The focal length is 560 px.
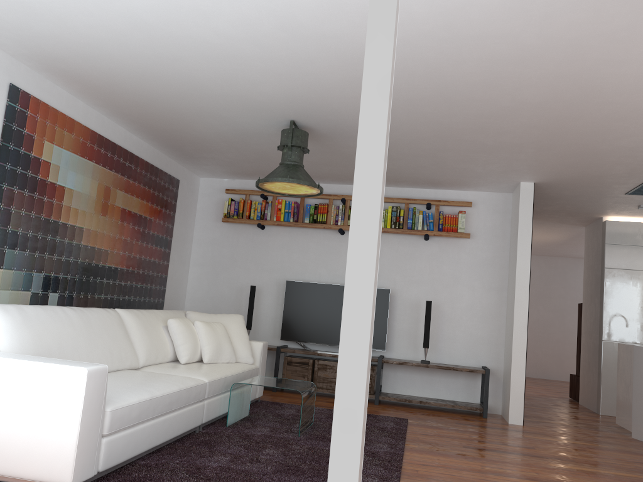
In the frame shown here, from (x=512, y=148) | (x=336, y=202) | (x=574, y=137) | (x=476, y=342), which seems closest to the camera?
(x=574, y=137)

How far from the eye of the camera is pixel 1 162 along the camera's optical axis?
3.83 meters

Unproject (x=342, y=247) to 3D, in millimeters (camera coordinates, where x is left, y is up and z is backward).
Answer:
(-254, -80, -6725)

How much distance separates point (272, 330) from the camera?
674 cm

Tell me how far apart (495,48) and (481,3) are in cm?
48

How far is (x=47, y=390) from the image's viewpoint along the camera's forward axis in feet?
8.41

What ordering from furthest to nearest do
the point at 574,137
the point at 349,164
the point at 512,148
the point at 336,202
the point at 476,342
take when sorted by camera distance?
1. the point at 336,202
2. the point at 476,342
3. the point at 349,164
4. the point at 512,148
5. the point at 574,137

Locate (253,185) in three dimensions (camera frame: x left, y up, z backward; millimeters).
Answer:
(853, 702, -7035)

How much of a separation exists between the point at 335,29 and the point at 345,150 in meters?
2.31

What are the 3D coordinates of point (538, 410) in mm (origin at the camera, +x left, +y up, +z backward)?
(-2643, -2061, -6783)

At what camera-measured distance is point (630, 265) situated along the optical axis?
7030 millimetres

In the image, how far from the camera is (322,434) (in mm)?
4258

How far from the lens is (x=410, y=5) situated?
278 cm

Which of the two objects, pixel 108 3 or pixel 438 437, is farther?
pixel 438 437

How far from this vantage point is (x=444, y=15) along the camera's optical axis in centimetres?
284

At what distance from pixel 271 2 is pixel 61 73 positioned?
2.06 metres

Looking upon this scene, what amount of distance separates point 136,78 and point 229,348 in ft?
7.87

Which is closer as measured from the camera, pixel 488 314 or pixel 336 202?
pixel 488 314

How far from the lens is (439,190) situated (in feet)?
21.7

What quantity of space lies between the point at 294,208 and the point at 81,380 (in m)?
4.35

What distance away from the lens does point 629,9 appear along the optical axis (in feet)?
8.69

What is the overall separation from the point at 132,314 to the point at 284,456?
1.67m
